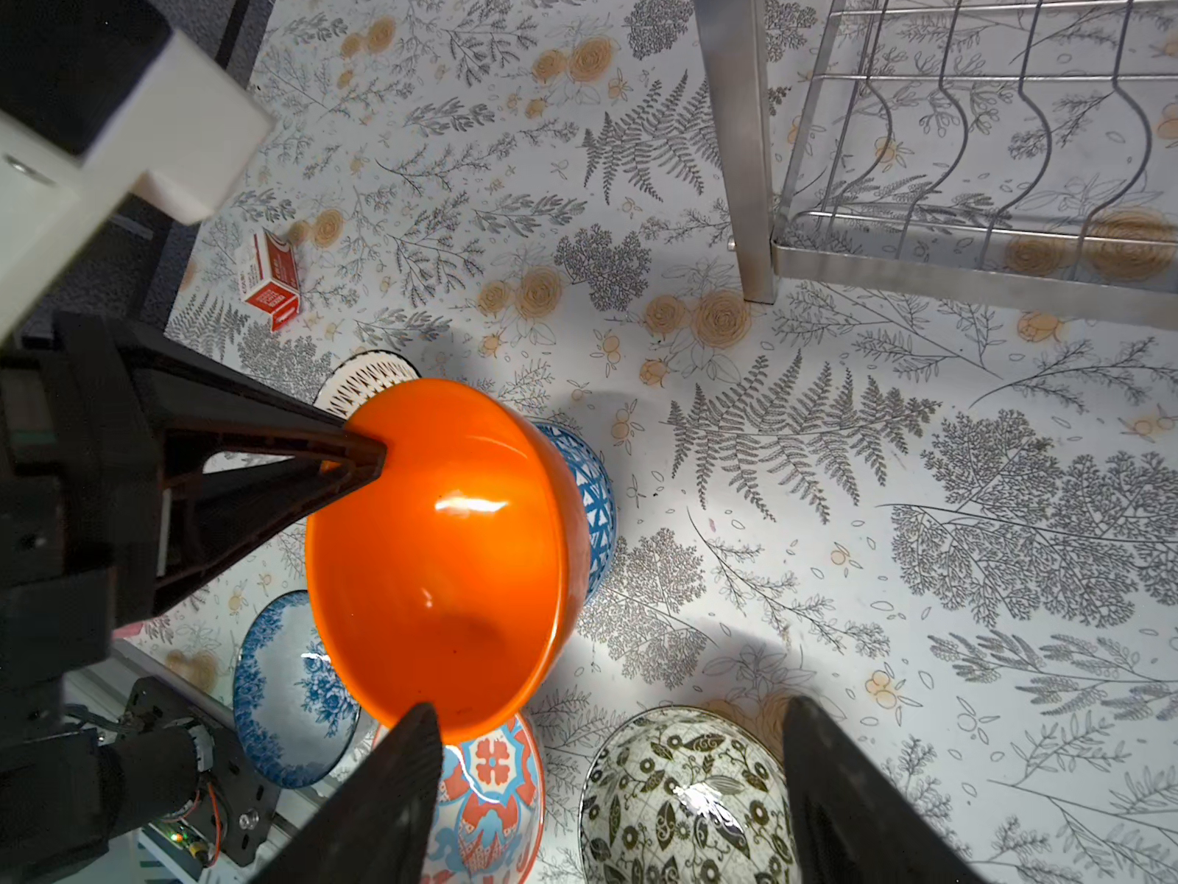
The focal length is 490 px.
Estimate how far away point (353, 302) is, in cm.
46.2
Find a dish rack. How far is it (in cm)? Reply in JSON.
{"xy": [1045, 155], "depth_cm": 29.2}
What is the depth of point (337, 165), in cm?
50.6
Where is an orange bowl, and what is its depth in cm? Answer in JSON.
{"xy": [450, 557], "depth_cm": 20.2}
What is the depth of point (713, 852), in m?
0.270
